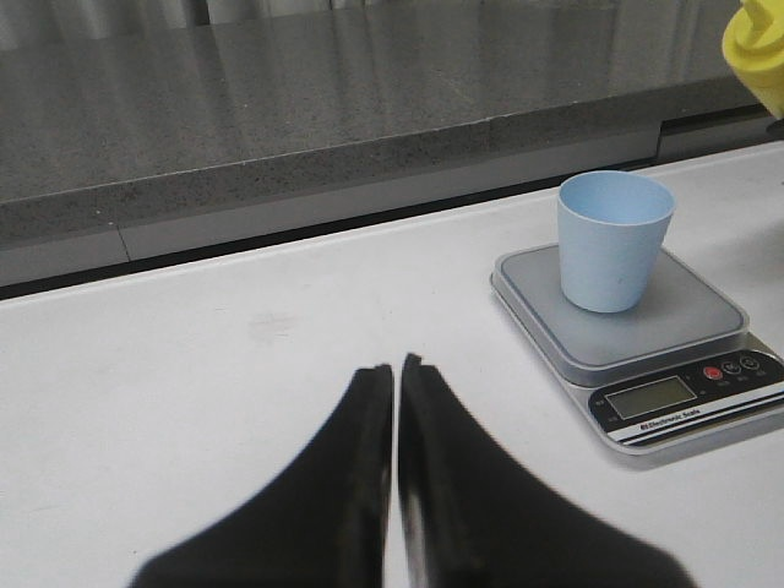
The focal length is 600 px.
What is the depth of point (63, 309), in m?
0.547
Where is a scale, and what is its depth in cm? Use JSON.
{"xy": [643, 328], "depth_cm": 42.2}
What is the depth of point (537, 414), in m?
0.411
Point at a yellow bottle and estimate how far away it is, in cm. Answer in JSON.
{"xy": [756, 50], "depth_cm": 39.1}
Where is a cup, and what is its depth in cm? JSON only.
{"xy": [613, 238], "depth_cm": 38.7}
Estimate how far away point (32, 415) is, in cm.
44.2
